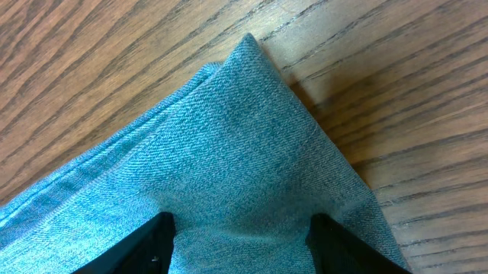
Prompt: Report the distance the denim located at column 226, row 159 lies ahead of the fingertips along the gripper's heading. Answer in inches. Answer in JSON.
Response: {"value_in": 0.4}

